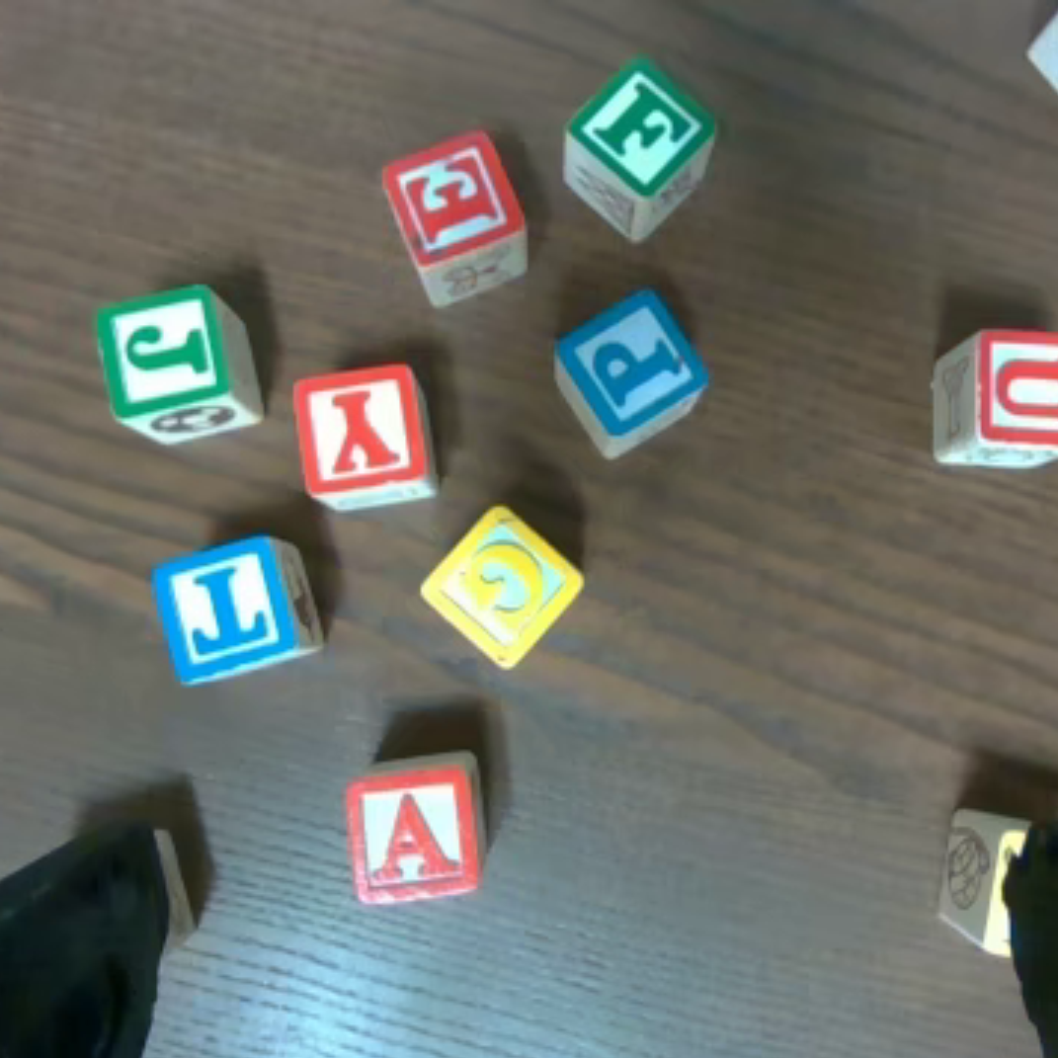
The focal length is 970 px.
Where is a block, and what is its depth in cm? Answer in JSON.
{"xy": [641, 131], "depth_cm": 25.2}
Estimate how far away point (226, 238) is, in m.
0.276
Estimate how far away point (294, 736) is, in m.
0.263
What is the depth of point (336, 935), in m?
0.258
